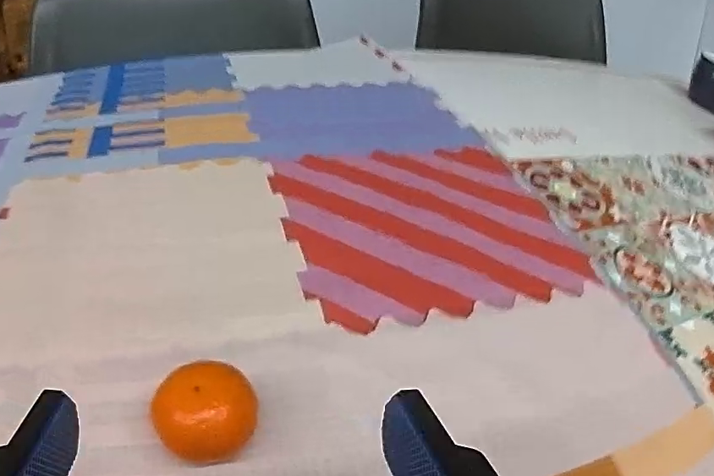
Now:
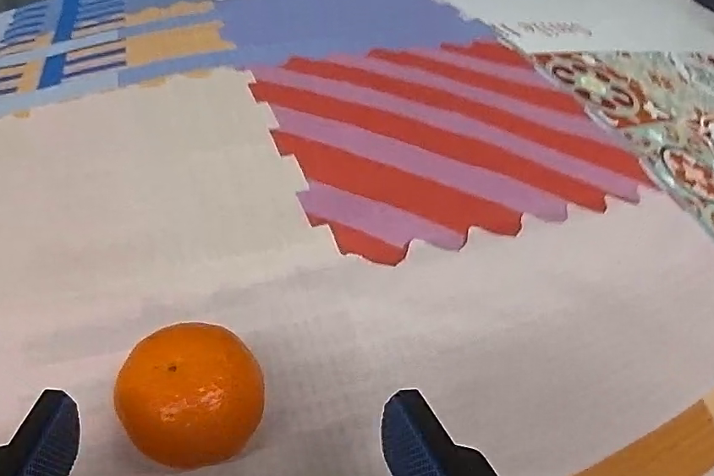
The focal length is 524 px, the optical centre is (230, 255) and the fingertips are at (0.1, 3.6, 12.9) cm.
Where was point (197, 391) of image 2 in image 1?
[212, 405]
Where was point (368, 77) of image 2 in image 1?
[367, 177]
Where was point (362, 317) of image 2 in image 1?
[335, 371]
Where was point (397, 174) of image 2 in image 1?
[378, 263]
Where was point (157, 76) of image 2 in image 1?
[191, 160]
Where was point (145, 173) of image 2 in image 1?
[178, 245]
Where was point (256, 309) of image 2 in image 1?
[256, 357]
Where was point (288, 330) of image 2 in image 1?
[278, 375]
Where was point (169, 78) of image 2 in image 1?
[201, 163]
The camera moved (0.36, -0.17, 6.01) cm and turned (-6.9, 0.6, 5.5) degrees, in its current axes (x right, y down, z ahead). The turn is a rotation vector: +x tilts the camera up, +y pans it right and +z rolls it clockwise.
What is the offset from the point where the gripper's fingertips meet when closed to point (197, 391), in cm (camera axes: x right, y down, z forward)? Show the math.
Match in image 1: (212, 405)
Lens distortion: small
With the camera's turn undone = (212, 405) rotated by (6.9, -0.6, -5.5) degrees = (218, 340)
Parallax in y = 340 - 391 = -51 px
Pixels from centre = 340 - 255 = 85 px
Depth = (focal length · move down - pixels from centre · move ahead) / parallax = (524 · (-0.17) - 85 · 6.01) / (-51) = (-89.08 - 510.85) / (-51) = -599.93 / (-51) = 11.8 cm
Right of the camera = (x - centre x) · depth / focal length = (197 - 230) · 11.8 / 524 = -0.7 cm
Down from the camera = (y - centre y) · depth / focal length = (391 - 255) · 11.8 / 524 = 3.1 cm
Offset = (right, down, depth) - fingertips = (-0.7, 3.1, 11.8) - (0.1, 3.6, 12.9) = (-0.8, -0.5, -1.1) cm
If I closed now, would that point be between the fingertips? yes
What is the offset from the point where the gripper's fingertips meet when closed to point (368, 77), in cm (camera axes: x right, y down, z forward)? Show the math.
Match in image 1: (367, 177)
Lens distortion: too large to triangulate
Depth by eye ≈ 28.5 cm
Right of the camera ≈ 8.0 cm
Down from the camera ≈ -10.4 cm
Offset = (right, down, depth) - fingertips = (8.0, -10.4, 28.5) - (0.1, 3.6, 12.9) = (7.9, -14.0, 15.6) cm
If I closed now, would that point be between the fingertips? no
